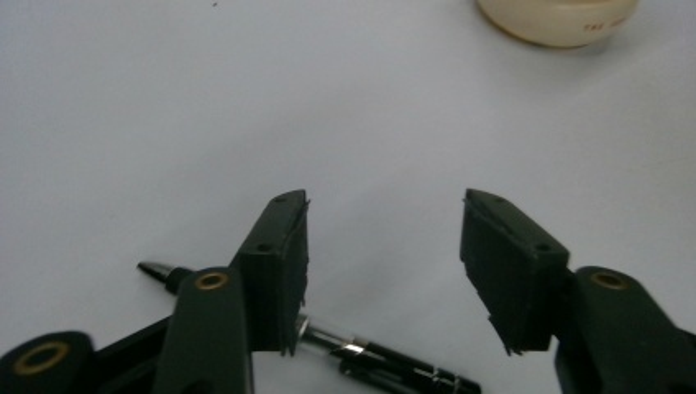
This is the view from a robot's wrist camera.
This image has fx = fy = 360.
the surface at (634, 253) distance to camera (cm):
16
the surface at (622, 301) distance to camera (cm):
6
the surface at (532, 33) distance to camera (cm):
22
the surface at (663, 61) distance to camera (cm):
23
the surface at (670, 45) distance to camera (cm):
24
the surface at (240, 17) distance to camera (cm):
23
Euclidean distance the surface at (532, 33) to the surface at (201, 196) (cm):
21
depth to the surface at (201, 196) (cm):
17
